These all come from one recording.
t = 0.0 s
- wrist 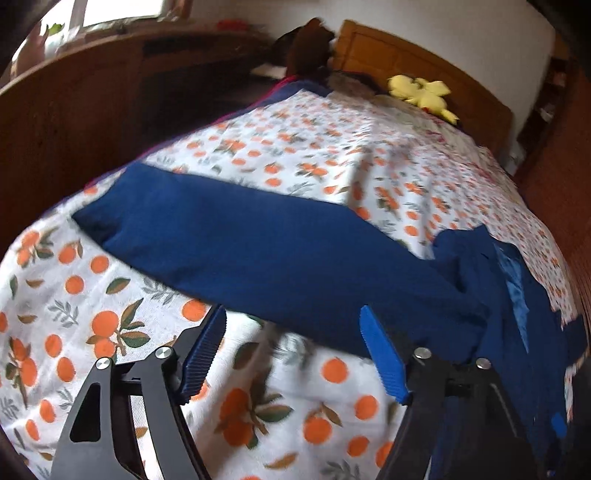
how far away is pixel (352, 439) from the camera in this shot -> Around 12.5 cm.
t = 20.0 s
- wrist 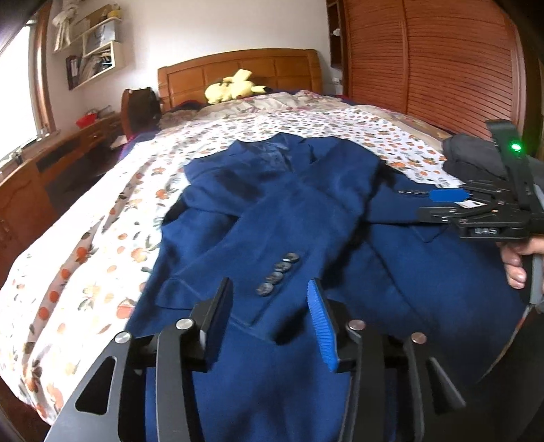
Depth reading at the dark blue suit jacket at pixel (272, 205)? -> Around 29.4 cm.
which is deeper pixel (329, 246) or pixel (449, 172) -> Pixel (449, 172).
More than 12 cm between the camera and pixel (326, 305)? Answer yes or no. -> No.
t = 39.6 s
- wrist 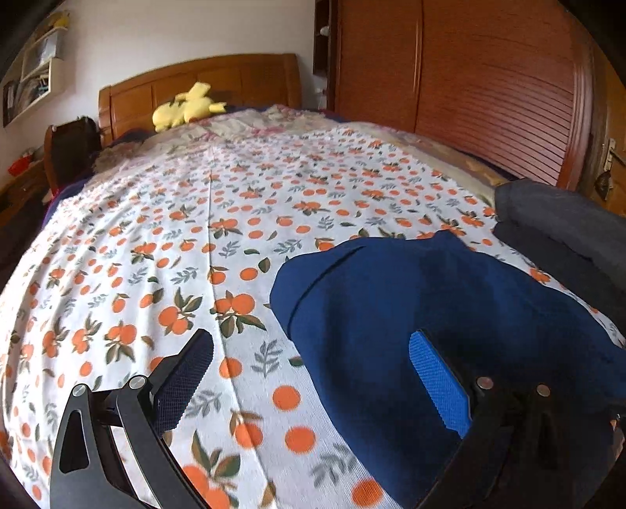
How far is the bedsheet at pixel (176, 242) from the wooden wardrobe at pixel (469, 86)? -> Around 100.6 cm.
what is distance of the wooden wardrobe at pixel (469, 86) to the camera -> Around 54.4 cm.
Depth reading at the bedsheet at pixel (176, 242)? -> Around 31.9 cm.
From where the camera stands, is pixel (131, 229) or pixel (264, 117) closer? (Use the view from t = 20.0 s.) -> Pixel (131, 229).
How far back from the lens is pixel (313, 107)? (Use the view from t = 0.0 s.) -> Around 63.0 cm.
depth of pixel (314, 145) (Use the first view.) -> Around 41.9 cm.
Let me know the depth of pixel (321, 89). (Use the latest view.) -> Around 159.9 cm.
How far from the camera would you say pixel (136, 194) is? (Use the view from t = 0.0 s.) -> Around 22.0 cm.
